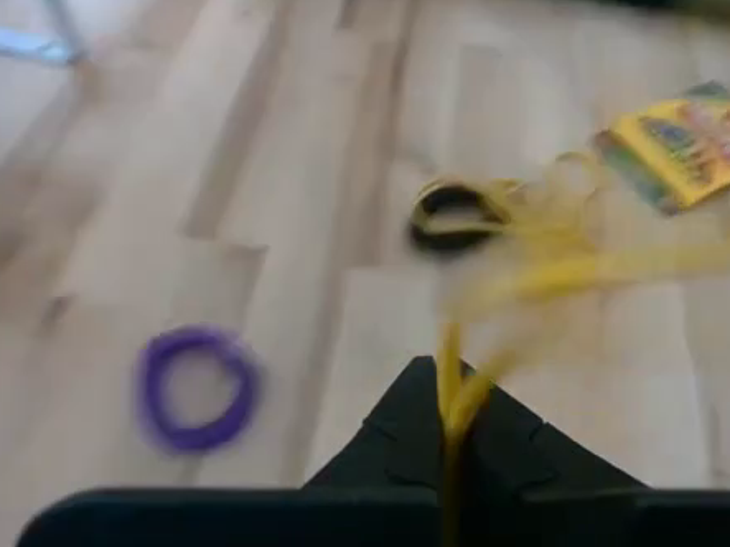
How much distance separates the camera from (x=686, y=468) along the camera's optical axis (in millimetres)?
228

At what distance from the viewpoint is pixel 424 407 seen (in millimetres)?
79

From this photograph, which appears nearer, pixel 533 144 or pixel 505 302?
pixel 505 302

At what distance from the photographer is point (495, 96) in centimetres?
34.6

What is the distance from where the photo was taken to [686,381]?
250 mm

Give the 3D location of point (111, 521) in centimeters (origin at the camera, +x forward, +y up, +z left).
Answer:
(3.5, -1.6, 1.7)

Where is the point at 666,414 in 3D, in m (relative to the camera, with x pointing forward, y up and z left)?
(0.241, -0.066, -0.141)

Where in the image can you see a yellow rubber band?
(549, 277)

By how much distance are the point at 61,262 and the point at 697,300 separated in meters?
0.323

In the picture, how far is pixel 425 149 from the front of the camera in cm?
31.6

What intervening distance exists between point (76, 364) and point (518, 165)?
0.830ft

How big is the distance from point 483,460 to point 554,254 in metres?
0.234

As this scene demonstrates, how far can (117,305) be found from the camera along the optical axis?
0.819ft

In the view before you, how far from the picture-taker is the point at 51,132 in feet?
0.986

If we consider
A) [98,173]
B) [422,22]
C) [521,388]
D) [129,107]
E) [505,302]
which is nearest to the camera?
[521,388]

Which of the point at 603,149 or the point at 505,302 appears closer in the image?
the point at 505,302

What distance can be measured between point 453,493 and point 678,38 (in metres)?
0.444

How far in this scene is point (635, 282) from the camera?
10.95 inches
